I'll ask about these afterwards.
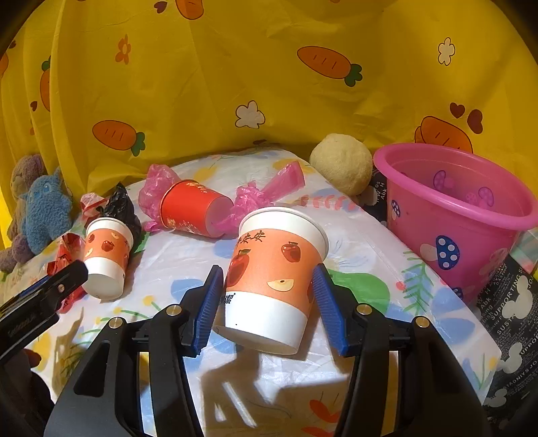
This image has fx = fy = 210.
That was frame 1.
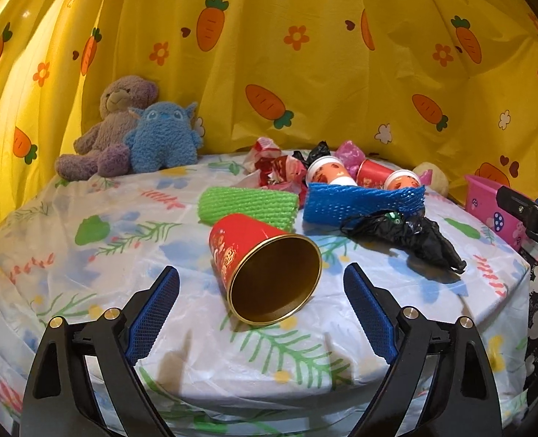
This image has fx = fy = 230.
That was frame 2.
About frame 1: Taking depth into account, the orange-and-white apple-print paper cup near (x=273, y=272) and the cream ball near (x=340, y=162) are 334 mm apart.
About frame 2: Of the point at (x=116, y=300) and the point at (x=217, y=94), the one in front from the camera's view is the point at (x=116, y=300).
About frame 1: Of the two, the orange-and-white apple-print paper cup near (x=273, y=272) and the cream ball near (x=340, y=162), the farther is the cream ball.
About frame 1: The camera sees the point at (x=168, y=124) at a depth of 386 mm.
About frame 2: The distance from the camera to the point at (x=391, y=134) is 552 mm.
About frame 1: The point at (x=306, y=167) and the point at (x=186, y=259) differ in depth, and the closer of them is the point at (x=186, y=259).
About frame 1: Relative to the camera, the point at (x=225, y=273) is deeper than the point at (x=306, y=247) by 77 mm.
